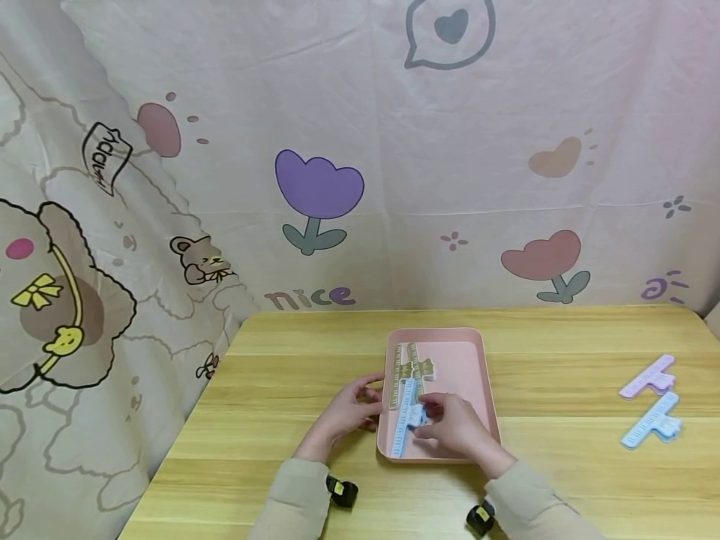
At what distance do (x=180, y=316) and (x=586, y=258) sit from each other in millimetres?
759

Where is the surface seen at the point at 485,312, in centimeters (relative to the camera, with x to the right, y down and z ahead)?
(28.4, 10.6, 76.0)

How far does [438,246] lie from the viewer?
2.096 ft

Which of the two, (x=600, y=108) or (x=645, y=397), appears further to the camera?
(x=645, y=397)

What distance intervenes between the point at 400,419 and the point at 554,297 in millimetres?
440

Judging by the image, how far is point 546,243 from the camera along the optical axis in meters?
0.612

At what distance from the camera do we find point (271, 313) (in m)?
0.851

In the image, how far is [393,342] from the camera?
2.308 feet

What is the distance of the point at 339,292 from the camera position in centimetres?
77.8

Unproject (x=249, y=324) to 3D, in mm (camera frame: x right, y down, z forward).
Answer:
(-249, 139, 831)

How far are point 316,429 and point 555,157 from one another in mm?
565

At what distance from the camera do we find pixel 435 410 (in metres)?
0.582

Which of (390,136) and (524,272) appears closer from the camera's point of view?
(390,136)

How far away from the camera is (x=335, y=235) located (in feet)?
2.147

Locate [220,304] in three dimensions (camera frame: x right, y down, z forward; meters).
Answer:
(-0.300, 0.083, 0.803)

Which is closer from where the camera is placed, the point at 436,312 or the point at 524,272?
the point at 524,272

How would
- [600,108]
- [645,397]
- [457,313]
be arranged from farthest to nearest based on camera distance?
[457,313], [645,397], [600,108]

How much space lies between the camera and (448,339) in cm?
68.5

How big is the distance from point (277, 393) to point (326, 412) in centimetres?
18.2

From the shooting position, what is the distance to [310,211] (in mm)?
620

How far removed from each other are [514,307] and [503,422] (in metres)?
0.298

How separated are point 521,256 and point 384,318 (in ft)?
1.091

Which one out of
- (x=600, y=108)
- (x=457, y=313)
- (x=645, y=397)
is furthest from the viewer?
(x=457, y=313)
